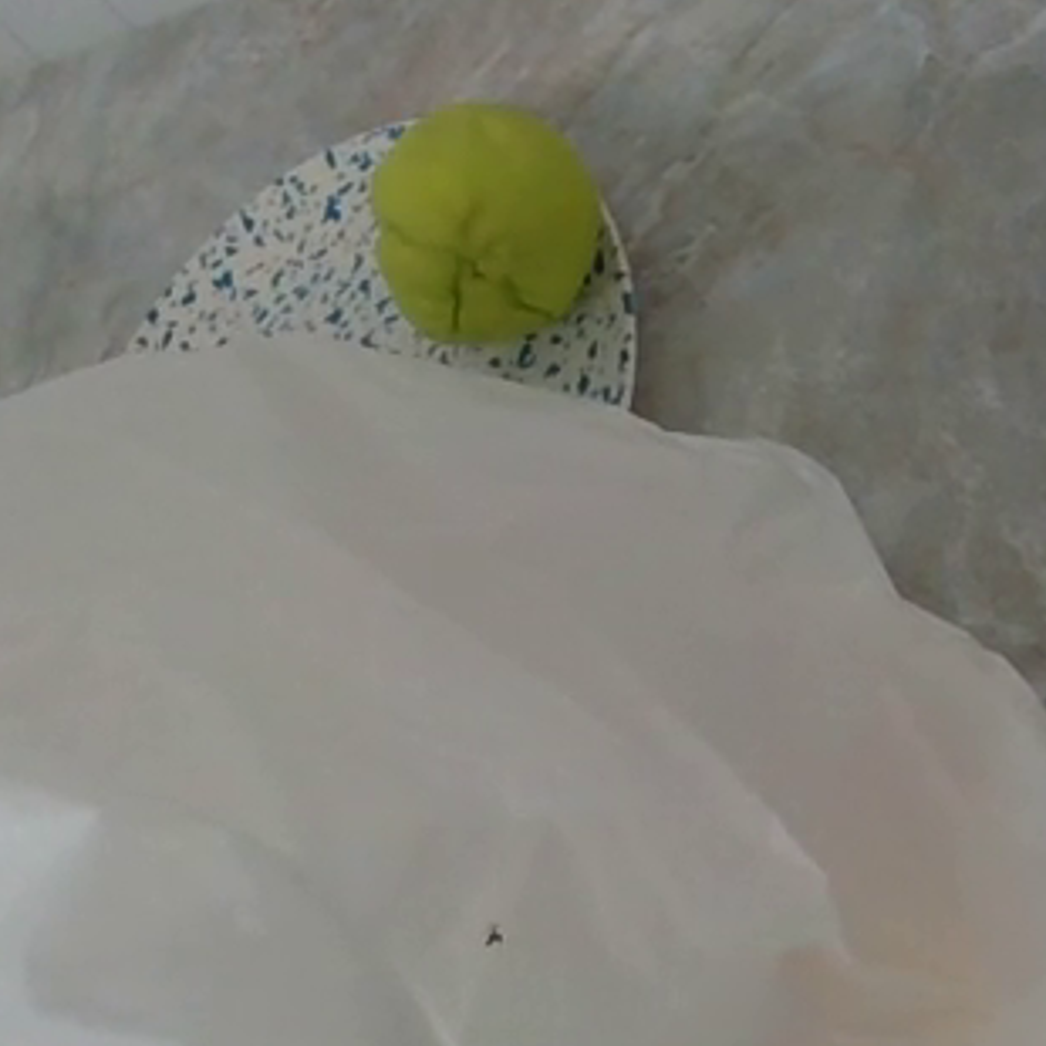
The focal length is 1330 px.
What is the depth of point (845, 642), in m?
0.300
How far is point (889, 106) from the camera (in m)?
0.366
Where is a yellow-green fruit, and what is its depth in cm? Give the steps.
Location: (487, 207)
Edges: (475, 107), (502, 338)
Size in pixels = sqrt((502 - 475)**2 + (338 - 107)**2) = 233 px
True size ~ 6.2 cm
Distance = focal length * true size / size in pixels = 1330 * 6.2 / 233 = 35.4 cm
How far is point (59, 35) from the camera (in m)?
0.667
